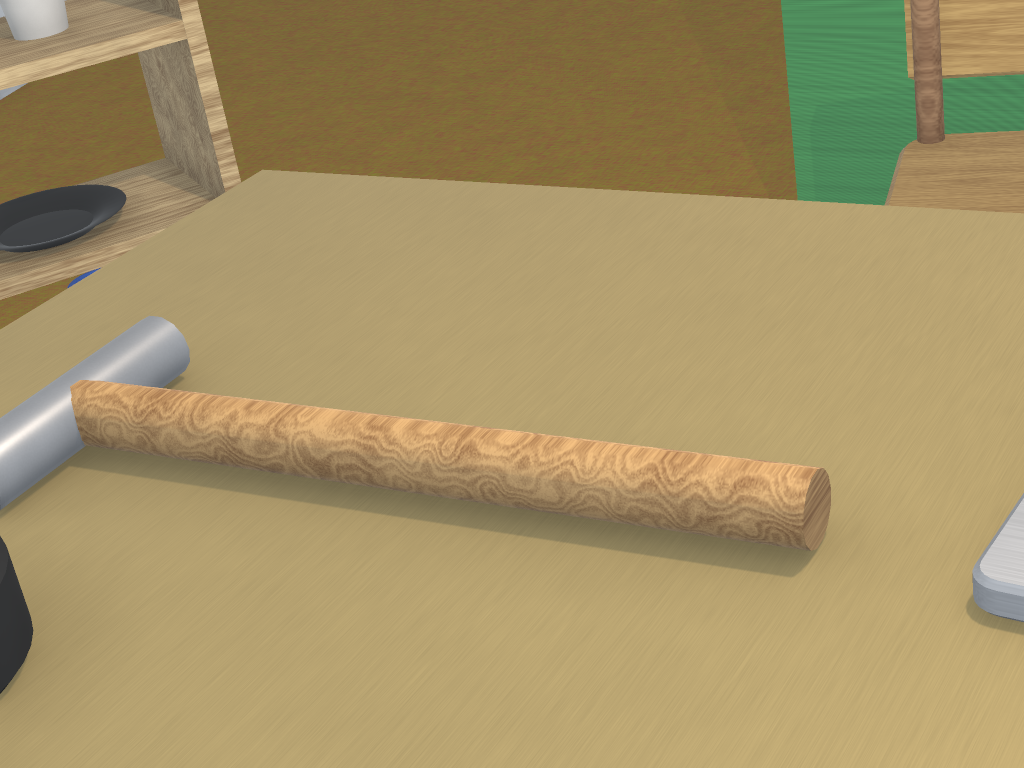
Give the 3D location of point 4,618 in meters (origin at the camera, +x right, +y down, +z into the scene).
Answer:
(-0.151, 0.070, 0.501)

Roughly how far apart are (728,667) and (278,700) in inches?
5.02

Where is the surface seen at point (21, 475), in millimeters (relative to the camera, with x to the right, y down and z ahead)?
(-175, 33, 603)

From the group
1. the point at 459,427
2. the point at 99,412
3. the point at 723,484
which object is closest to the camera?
the point at 723,484

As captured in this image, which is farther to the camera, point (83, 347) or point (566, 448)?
point (83, 347)

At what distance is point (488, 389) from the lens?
63.2 centimetres

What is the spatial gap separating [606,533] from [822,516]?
69mm

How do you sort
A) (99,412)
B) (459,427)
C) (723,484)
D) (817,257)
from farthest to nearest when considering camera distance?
(817,257) → (99,412) → (459,427) → (723,484)

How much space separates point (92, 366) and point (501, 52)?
3.413 meters

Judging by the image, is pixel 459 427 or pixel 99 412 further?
pixel 99 412

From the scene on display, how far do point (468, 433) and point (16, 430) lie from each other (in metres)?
0.174

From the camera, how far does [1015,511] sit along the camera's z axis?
48.5 cm

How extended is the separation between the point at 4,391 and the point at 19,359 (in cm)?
3.1

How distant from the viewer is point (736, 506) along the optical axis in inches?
19.65

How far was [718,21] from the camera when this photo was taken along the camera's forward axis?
391.3cm

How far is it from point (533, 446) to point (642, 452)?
0.037 meters

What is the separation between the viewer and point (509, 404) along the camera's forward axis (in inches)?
24.37

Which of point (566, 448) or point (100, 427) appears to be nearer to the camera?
point (566, 448)

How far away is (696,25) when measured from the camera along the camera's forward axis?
3912 mm

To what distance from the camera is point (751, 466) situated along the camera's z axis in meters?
0.504

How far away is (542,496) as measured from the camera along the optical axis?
53.2 centimetres

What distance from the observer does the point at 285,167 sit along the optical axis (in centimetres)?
345.9

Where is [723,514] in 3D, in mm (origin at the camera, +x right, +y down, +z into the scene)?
(63, 39, 502)
